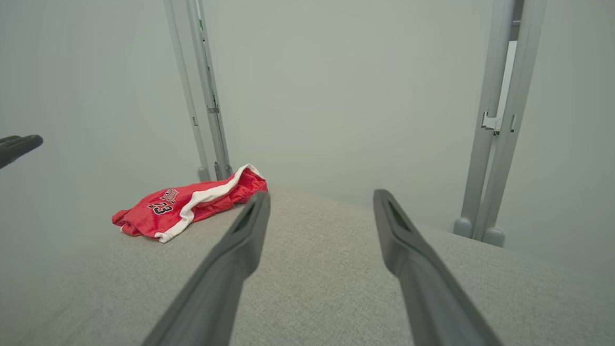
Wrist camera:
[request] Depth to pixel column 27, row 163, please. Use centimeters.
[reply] 68.7 centimeters
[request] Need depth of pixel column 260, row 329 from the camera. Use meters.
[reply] 0.244 meters
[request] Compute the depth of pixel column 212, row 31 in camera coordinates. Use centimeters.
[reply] 103.9 centimeters
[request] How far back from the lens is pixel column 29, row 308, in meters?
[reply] 0.309 meters
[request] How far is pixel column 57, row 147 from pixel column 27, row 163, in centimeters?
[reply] 8.5 centimeters
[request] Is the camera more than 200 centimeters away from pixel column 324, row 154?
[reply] no
